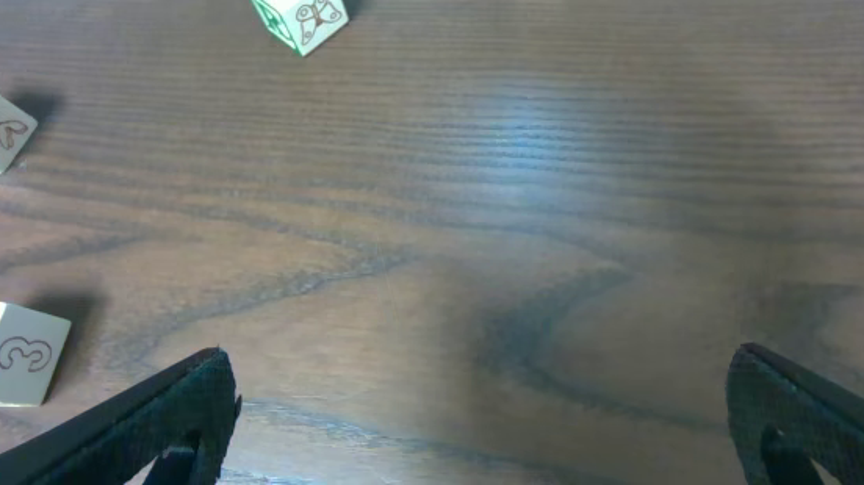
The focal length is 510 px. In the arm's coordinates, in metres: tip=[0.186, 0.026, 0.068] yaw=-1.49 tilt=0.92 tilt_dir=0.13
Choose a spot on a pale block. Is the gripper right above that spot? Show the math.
Pale block: pixel (5, 125)
Going straight down, the gripper lands at: (491, 422)
Error right in the picture ≈ -0.219 m
Error up in the picture ≈ 0.123 m
Picture right, in the arm's axes = (cos(yaw), sin(yaw)) = (cos(-1.49), sin(-1.49)) = (0.081, -0.997)
Picture up, in the arm's axes = (-sin(yaw), cos(yaw)) = (0.997, 0.081)
Move = error right × picture right + error up × picture up = -0.219 × (0.081, -0.997) + 0.123 × (0.997, 0.081) = (0.105, 0.228) m
Goal = tip + move = (0.186, 0.026) + (0.105, 0.228) = (0.291, 0.254) m
Length of the move = √(0.105² + 0.228²) = 0.251 m
Lined up (within 0.02 m)? 0.251 ≥ 0.02, so no
